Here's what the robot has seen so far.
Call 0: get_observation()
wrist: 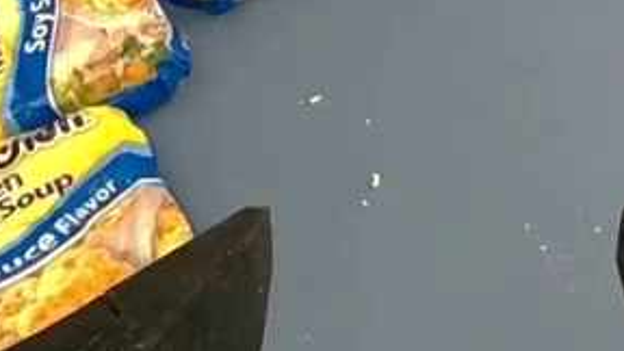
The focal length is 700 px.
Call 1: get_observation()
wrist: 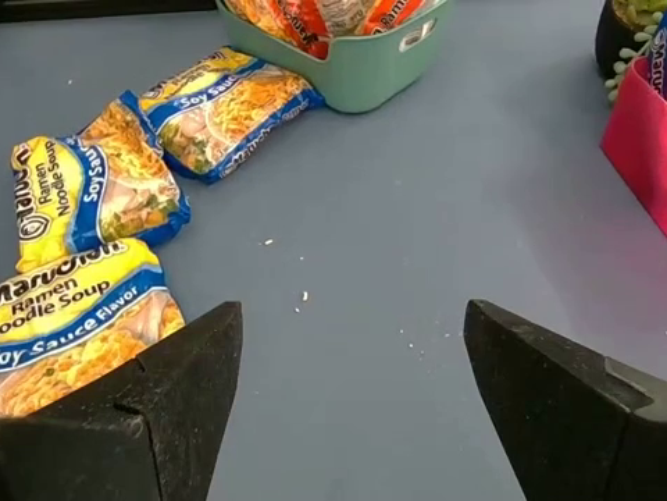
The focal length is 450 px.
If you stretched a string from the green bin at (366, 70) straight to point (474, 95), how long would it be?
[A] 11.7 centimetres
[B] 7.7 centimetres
A
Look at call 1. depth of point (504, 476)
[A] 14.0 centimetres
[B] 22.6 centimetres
B
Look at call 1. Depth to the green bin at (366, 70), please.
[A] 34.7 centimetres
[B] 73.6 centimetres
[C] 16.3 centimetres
A
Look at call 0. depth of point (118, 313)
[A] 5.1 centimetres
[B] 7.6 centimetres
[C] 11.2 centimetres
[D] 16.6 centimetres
B
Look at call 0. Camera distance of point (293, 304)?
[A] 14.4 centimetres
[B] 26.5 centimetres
B
